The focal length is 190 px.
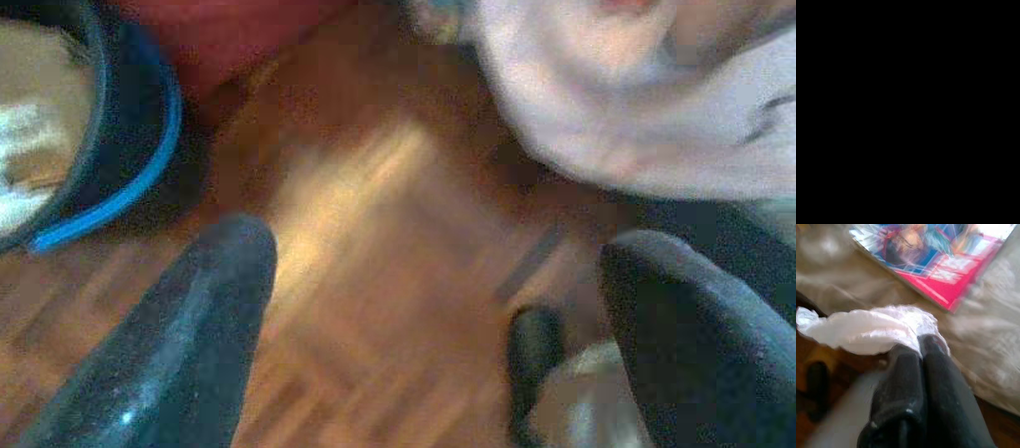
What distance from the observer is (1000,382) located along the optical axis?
284mm

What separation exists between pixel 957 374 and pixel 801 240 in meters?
0.271

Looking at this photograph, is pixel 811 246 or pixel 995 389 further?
pixel 995 389

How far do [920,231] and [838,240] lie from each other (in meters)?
0.104

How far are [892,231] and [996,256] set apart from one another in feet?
0.460

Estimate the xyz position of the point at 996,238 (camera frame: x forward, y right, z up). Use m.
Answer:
(0.242, 0.114, 0.126)

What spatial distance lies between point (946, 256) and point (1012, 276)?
3.85 inches

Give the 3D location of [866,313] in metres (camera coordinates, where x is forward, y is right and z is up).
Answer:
(0.100, -0.023, 0.012)

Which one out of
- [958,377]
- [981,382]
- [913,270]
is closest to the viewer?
[958,377]

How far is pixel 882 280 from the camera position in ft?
0.804

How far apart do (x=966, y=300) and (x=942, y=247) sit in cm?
7.2

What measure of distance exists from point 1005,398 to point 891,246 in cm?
27.9

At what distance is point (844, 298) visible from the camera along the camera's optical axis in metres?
0.277

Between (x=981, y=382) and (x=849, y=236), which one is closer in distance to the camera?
(x=849, y=236)

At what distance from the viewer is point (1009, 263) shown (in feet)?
0.825

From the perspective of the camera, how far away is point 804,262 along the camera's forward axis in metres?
0.255

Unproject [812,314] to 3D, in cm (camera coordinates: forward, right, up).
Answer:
(13.1, -6.8, 1.5)

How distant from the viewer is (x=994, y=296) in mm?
250

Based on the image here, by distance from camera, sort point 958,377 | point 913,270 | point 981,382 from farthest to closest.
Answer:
point 981,382 → point 913,270 → point 958,377

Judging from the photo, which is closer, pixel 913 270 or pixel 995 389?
pixel 913 270

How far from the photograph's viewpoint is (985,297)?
248 millimetres

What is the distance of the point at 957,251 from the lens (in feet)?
0.771

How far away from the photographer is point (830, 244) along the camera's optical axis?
9.46 inches
